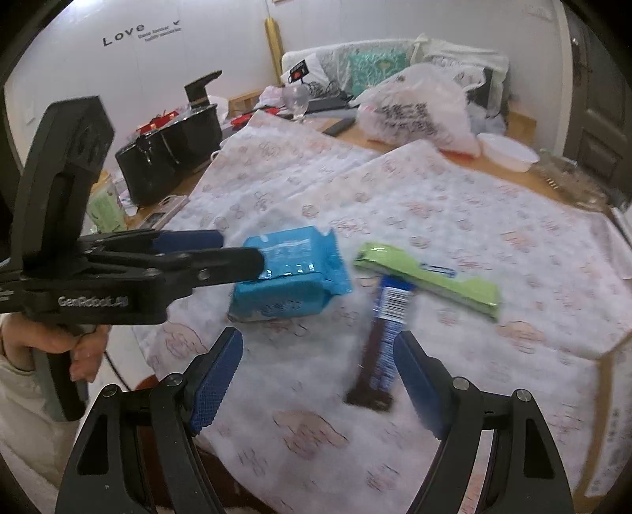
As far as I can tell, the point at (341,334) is 180mm from the camera.
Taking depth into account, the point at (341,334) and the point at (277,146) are 364mm apart.
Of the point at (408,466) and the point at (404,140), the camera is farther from the point at (404,140).
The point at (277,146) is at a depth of 402mm.
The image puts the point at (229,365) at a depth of 97mm.
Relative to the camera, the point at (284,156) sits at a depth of 415mm.
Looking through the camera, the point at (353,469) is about 111mm away.
